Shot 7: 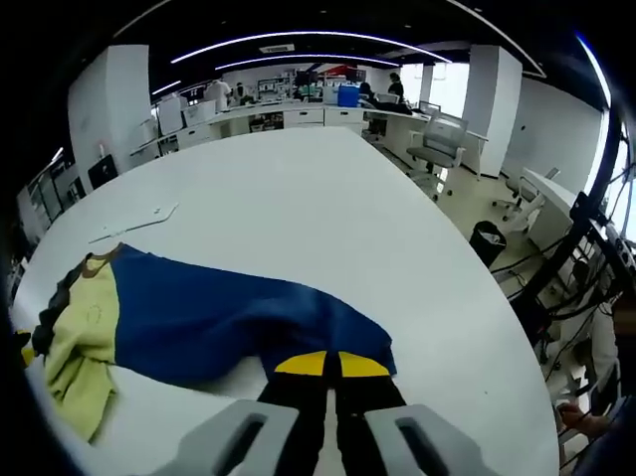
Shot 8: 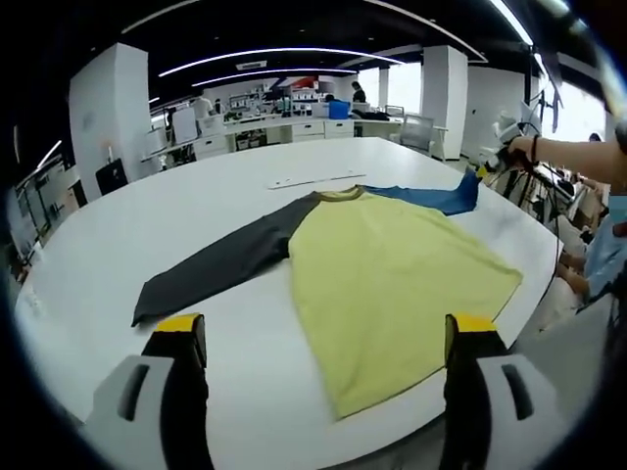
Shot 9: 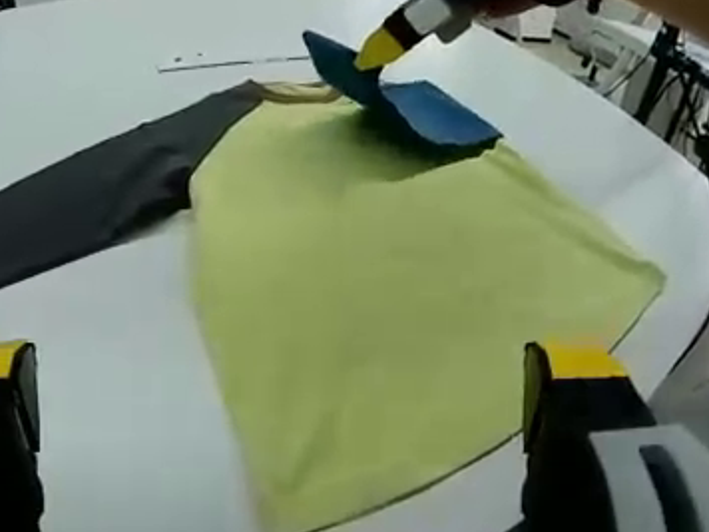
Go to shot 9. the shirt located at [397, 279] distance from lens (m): 0.28
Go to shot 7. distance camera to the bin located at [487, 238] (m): 1.05
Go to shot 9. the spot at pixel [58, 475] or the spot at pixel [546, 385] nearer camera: spot at pixel [546, 385]
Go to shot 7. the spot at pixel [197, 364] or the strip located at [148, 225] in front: spot at pixel [197, 364]
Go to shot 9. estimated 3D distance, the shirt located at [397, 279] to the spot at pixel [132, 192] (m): 0.21
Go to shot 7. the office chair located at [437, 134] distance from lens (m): 1.89
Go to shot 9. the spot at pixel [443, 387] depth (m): 0.23
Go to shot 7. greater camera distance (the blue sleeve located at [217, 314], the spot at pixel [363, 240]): spot at pixel [363, 240]
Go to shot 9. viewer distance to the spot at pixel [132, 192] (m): 0.29
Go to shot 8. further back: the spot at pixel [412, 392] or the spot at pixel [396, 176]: spot at pixel [396, 176]
